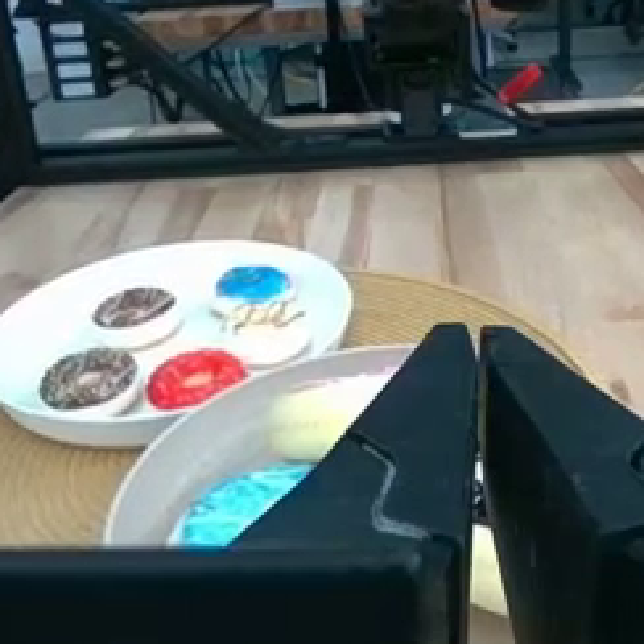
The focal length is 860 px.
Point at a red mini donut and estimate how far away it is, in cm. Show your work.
Position in the image: (196, 373)
Edge pixels: (149, 398), (232, 356)
Size in pixels = √((232 − 149)² + (398 − 356)²) = 93 px
Real size ≈ 4.3 cm
Distance from the camera = focal length × real size / size in pixels = 860 × 4.3 / 93 = 39.8 cm
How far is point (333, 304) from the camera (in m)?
0.469
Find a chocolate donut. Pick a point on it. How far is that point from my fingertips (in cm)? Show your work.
Where the fingertips would meet: pixel (490, 377), depth ≈ 10.9 cm
Chocolate donut: pixel (91, 376), depth ≈ 41.9 cm
Forward = object depth − fingertip depth = 41.9 − 10.9 = 31.0 cm
Right of the fingertips ≈ -16.5 cm
Down from the fingertips ≈ 5.2 cm
Distance = √(forward² + right² + down²) = √(31.0² + (-16.5)² + 5.2²) = 35.5 cm
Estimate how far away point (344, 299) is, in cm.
47.4
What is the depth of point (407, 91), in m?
0.741
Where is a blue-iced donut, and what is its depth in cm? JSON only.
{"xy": [233, 505], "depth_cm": 29.3}
